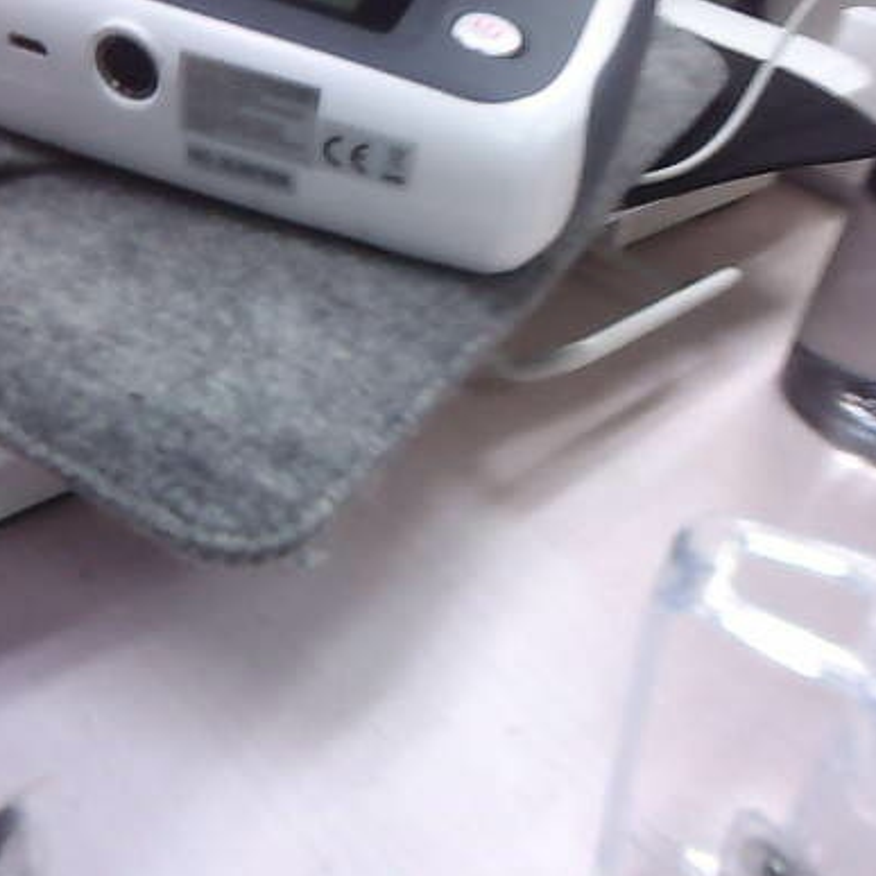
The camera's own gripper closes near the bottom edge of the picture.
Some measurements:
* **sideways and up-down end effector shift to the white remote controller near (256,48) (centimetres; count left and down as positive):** (3, -5)
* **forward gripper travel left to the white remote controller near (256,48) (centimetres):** 13
